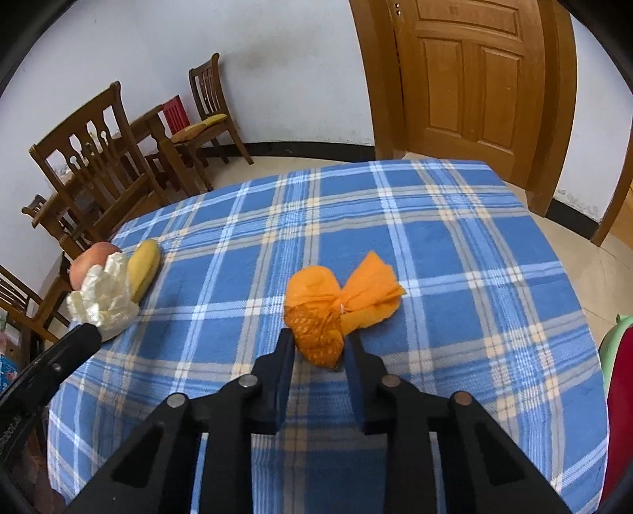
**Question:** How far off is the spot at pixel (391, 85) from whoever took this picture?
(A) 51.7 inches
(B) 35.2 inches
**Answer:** B

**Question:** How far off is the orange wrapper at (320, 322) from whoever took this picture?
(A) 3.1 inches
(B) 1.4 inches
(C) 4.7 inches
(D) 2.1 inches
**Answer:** C

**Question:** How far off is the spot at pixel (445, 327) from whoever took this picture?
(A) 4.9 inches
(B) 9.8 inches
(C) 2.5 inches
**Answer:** A

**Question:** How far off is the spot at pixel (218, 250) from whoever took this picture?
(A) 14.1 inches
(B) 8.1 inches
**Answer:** B

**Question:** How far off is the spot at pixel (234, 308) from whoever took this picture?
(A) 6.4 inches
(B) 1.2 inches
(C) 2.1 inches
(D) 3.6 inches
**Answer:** A

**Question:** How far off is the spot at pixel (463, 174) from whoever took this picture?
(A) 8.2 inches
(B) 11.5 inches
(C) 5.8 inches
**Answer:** A

